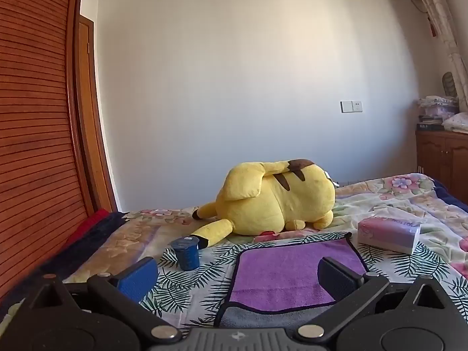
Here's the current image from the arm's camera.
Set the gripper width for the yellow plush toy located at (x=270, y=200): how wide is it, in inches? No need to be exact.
8 inches.
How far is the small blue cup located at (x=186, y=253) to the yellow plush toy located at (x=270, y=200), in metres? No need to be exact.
0.32 metres.
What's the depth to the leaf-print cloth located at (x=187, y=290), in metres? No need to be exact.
0.50 metres.
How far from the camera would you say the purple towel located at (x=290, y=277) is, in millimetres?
493 millimetres.
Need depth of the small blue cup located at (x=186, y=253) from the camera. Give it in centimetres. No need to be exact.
56 centimetres.
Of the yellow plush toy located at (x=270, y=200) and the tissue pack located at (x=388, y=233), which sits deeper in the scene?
The yellow plush toy.
